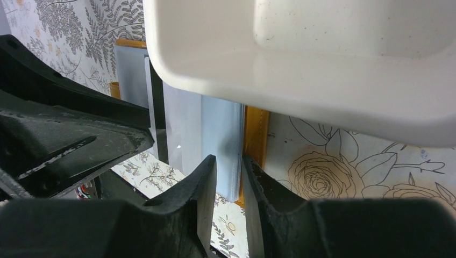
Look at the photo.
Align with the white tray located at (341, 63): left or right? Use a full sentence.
Relative to the gripper, the white tray is on the right.
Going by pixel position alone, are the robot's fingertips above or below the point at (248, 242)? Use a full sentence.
The robot's fingertips appear above the point at (248, 242) in the photo.
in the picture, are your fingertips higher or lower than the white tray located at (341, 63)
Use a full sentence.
The fingertips are lower in the picture.
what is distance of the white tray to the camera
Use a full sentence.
The white tray lies at roughly 8.8 centimetres from the camera.
